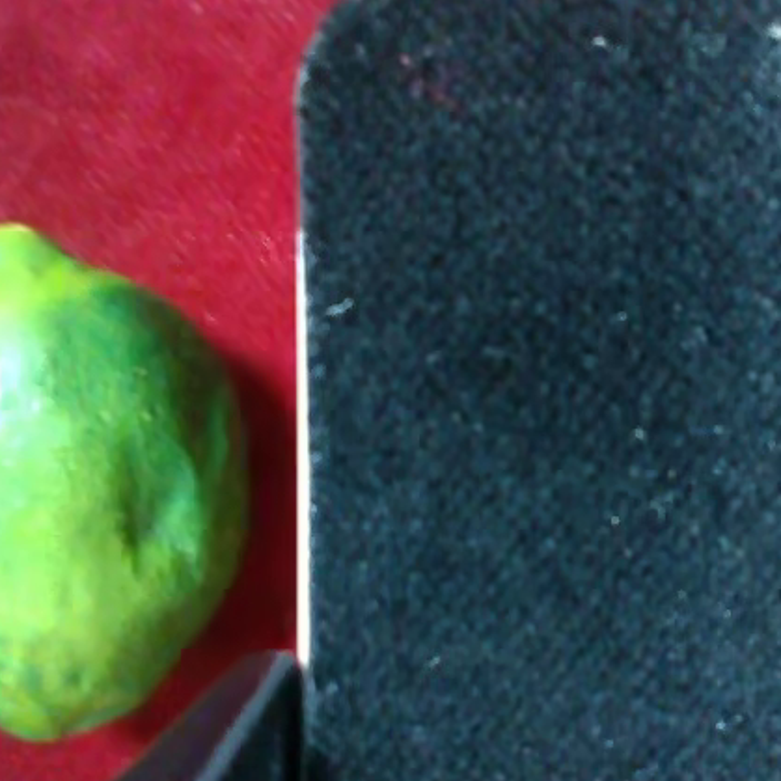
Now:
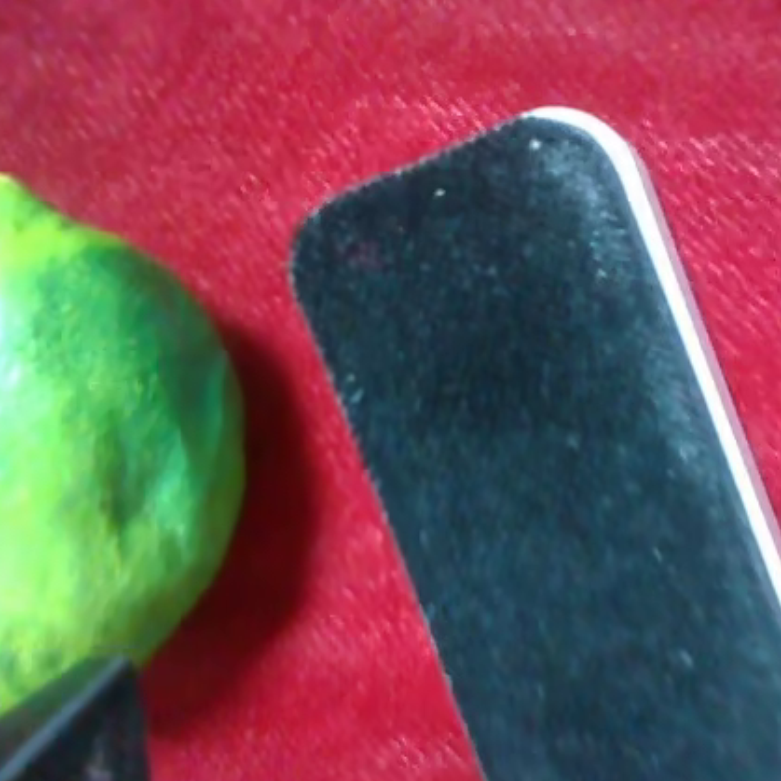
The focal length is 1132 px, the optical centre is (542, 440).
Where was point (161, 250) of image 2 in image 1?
[169, 290]
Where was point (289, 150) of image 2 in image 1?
[284, 193]
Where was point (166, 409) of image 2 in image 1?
[175, 435]
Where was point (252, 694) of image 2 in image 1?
hidden
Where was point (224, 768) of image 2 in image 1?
out of view
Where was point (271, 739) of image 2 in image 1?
hidden
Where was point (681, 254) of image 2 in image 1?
hidden
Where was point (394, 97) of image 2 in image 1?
hidden
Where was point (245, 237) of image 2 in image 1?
[246, 275]
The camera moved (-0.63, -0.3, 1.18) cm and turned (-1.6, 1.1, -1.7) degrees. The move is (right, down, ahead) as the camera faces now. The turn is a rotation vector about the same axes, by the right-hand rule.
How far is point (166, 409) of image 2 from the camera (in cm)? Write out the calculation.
Match in image 1: (175, 435)
Lens distortion: small
Without the rotation = (175, 435) rotated by (1.6, -1.1, 1.7) degrees = (151, 392)
Parallax in y = 392 - 409 = -17 px
Pixels from centre = 392 - 440 = -48 px
Depth = (focal length · move down - pixels from centre · move ahead) / parallax = (1132 · (-0.3) - (-48) · 1.18) / (-17) = (-339.6 - (-56.64)) / (-17) = -282.96 / (-17) = 16.6 cm
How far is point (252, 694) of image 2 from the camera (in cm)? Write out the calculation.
Match in image 1: hidden, so can't triangulate
Estimated depth ≈ 21.8 cm
